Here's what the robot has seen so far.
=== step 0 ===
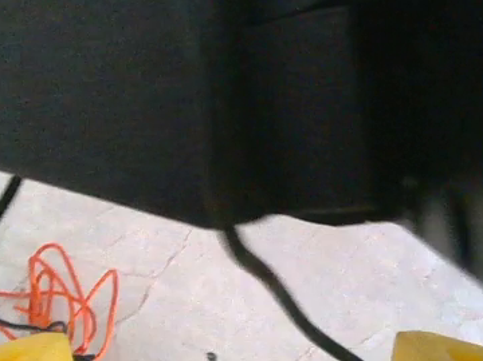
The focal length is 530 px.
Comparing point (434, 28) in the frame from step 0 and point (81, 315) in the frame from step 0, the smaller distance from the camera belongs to point (434, 28) in the frame from step 0.
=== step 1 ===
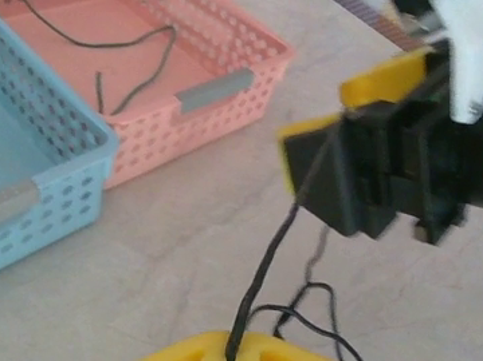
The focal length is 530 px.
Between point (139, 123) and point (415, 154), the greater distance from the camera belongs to point (139, 123).
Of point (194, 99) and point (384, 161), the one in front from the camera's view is point (384, 161).
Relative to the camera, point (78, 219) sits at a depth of 0.372 meters.
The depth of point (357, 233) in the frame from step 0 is 0.301 meters.
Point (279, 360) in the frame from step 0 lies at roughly 0.253 meters from the camera.
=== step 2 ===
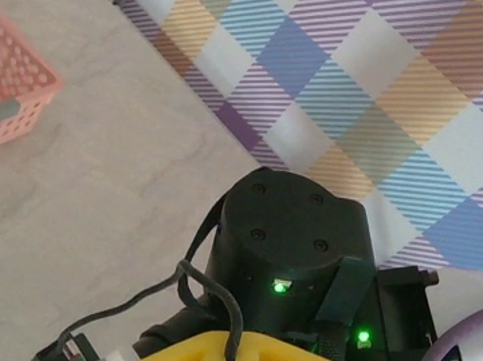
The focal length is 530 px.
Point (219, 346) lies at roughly 0.084 meters from the camera.
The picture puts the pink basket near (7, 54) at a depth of 0.553 meters.
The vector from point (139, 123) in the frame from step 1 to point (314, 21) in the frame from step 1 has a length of 0.408 meters.
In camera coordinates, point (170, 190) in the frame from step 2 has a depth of 0.639 meters.
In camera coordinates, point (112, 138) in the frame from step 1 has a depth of 0.340 meters.
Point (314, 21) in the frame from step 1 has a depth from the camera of 0.708 meters.
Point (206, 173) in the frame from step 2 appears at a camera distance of 0.694 meters.
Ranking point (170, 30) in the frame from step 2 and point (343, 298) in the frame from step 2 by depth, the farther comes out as point (170, 30) in the frame from step 2.
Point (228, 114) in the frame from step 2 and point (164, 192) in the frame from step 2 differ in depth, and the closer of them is point (164, 192) in the frame from step 2.
